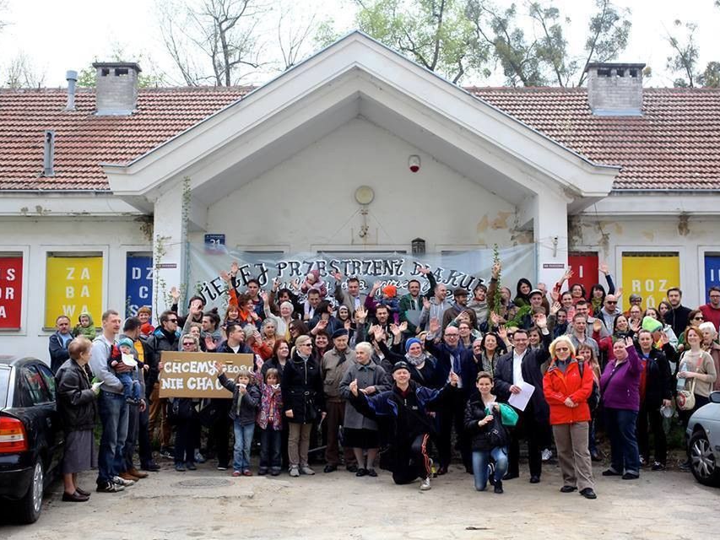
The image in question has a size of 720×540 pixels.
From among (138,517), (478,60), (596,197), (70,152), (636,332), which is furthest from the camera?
(478,60)

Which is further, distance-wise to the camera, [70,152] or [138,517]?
[70,152]

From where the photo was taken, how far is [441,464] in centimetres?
1023

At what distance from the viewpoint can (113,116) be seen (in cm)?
1767

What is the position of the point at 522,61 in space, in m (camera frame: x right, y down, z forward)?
(6.98, -8.95, 35.00)

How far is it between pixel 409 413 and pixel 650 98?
39.2 feet

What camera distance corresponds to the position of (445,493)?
921cm

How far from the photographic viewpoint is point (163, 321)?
10817 millimetres

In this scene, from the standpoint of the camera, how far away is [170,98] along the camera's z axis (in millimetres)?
18334

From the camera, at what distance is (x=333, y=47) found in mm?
13323

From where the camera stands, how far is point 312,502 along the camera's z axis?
28.6ft

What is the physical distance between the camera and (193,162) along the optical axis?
13288 mm

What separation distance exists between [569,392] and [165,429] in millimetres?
5380

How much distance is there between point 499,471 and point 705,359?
330cm

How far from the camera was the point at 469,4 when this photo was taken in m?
36.8

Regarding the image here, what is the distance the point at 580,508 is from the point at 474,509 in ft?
3.58

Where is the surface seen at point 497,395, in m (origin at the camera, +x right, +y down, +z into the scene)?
(1.64, 1.49, 9.73)

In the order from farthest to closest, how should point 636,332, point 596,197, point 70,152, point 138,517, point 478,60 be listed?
point 478,60
point 70,152
point 596,197
point 636,332
point 138,517

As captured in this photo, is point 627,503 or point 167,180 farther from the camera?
point 167,180

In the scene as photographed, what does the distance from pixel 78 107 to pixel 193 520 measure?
41.4 feet

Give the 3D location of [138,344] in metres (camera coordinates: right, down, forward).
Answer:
(-2.58, 0.87, 9.58)

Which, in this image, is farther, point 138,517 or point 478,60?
point 478,60

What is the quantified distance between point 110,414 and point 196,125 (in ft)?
18.9
